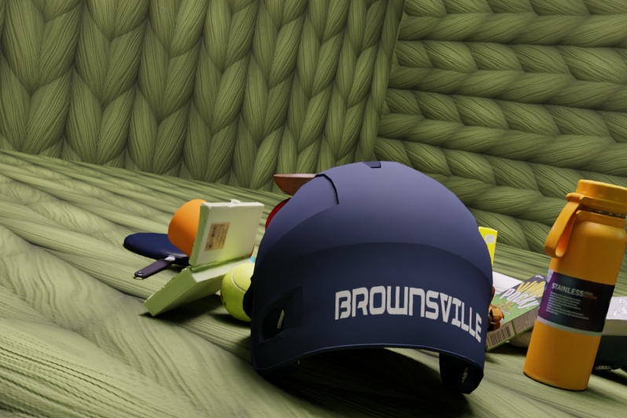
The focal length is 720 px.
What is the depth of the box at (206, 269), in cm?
81.2
